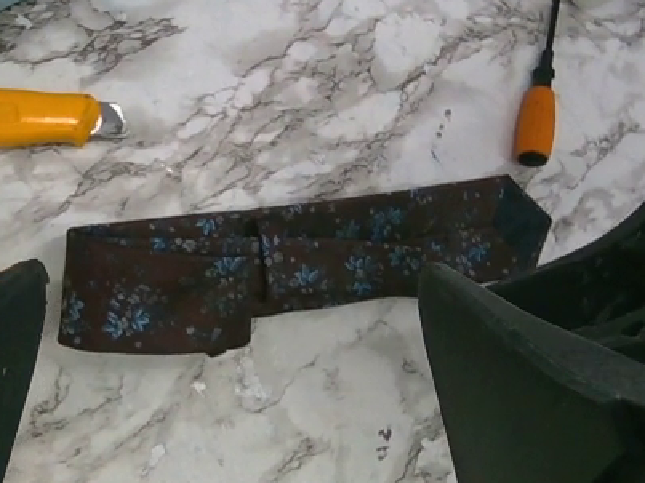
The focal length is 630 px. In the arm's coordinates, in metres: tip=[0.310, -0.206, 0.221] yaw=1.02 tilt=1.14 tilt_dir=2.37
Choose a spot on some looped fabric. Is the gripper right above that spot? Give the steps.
Looped fabric: at (170, 285)
Going straight down, the gripper lands at: (93, 305)
Gap right in the image ≈ 0.032 m
Gap up in the image ≈ 0.009 m
Image right, in the arm's axes = (cos(yaw), sin(yaw)) = (cos(1.02), sin(1.02)) = (0.523, 0.852)
Image up, in the arm's axes = (-sin(yaw), cos(yaw)) = (-0.852, 0.523)
Move = gap right * image right + gap up * image up = 0.032 * (0.523, 0.852) + 0.009 * (-0.852, 0.523) = (0.009, 0.032) m
New position = tip + move = (0.310, -0.206) + (0.009, 0.032) = (0.319, -0.174) m
Length of the move = sqrt(0.009^2 + 0.032^2) = 0.033 m
Lined up (within 0.02 m)? 0.033 >= 0.02, so no
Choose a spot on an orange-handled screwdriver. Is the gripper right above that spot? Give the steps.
Orange-handled screwdriver: at (536, 117)
Going straight down, the gripper lands at: (93, 305)
Gap right in the image ≈ 0.333 m
Gap up in the image ≈ 0.151 m
Image right, in the arm's axes = (cos(yaw), sin(yaw)) = (cos(1.02), sin(1.02)) = (0.523, 0.852)
Image up, in the arm's axes = (-sin(yaw), cos(yaw)) = (-0.852, 0.523)
Move = gap right * image right + gap up * image up = 0.333 * (0.523, 0.852) + 0.151 * (-0.852, 0.523) = (0.046, 0.363) m
New position = tip + move = (0.310, -0.206) + (0.046, 0.363) = (0.356, 0.157) m
Length of the move = sqrt(0.046^2 + 0.363^2) = 0.366 m
Lined up (within 0.02 m)? 0.366 >= 0.02, so no
